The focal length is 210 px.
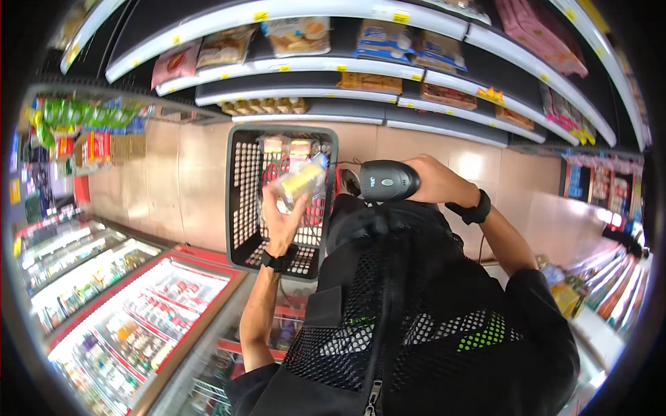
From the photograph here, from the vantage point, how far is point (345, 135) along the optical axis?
1288mm

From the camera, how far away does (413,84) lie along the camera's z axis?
694 mm

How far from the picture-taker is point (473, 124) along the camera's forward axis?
1.11m

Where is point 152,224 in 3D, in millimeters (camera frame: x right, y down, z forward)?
(-1782, 234, 1503)

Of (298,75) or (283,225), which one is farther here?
(298,75)

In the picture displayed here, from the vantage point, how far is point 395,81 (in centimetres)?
67.5

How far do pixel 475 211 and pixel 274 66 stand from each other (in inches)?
22.59

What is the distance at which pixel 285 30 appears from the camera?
0.34 metres

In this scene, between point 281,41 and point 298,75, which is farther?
point 298,75

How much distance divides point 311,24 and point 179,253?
5.588 feet

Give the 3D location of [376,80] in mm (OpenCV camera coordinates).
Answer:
(146, -421, 654)

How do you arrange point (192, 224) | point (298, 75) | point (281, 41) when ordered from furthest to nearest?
1. point (192, 224)
2. point (298, 75)
3. point (281, 41)

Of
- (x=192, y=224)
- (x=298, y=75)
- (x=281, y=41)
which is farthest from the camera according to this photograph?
(x=192, y=224)

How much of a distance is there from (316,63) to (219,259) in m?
1.42

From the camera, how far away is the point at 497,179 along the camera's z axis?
4.405 ft

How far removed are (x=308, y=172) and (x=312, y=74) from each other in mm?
499

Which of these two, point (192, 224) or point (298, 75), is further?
point (192, 224)

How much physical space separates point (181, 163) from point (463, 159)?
2197 mm

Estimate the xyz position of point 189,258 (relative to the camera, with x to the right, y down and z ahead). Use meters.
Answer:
(-1.083, 0.435, 1.284)

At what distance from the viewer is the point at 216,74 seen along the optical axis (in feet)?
1.61

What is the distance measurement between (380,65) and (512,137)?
1.35 metres

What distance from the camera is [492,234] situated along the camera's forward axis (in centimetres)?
27.8

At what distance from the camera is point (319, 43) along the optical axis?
415 mm
